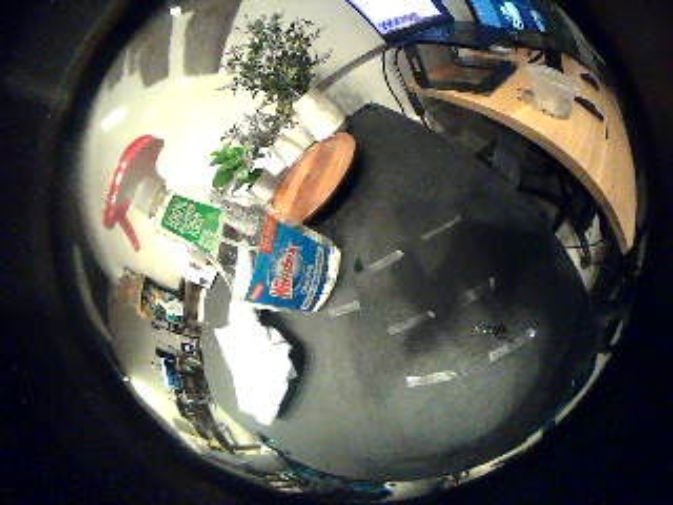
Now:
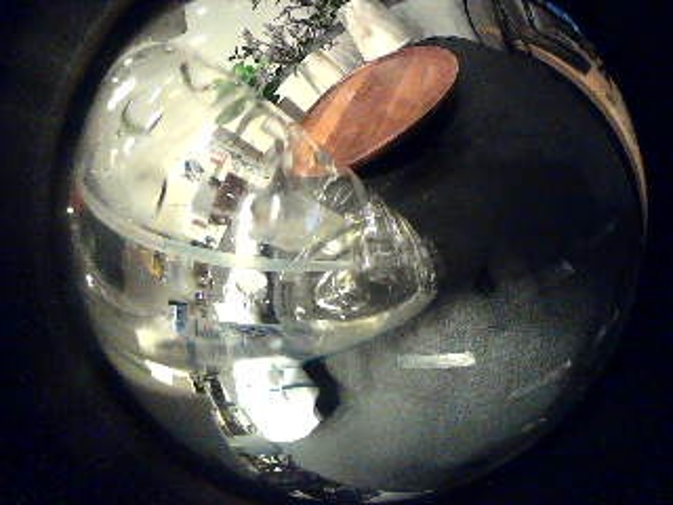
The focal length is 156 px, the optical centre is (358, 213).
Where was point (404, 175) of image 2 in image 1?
[329, 222]
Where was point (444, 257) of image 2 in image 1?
[342, 258]
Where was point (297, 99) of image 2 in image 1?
[271, 163]
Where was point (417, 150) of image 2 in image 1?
[336, 207]
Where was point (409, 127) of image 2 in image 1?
[322, 201]
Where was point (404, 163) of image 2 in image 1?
[330, 215]
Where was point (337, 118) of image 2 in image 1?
[296, 190]
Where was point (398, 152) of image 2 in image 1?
[328, 209]
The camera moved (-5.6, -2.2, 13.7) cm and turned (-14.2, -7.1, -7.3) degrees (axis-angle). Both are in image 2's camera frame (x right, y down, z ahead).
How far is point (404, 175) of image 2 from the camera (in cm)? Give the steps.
Match in image 1: (329, 222)
Lens distortion: small
Corrected for the turn = (329, 222) rotated by (14.2, 7.1, 7.3) degrees = (350, 181)
Shift in x = 350 − 404 = -54 px
Pixels from centre = 350 − 358 = -8 px
Depth = (focal length × move right − pixels from centre × move ahead) ÷ shift = (156 × (-5.6) − (-8) × 13.7) ÷ (-54) = (-873.6 − (-109.6)) ÷ (-54) = -764 ÷ (-54) = 14.1 cm
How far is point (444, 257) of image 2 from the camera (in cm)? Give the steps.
Match in image 1: (342, 258)
Lens distortion: too large to triangulate
Depth ≈ 9.4 cm
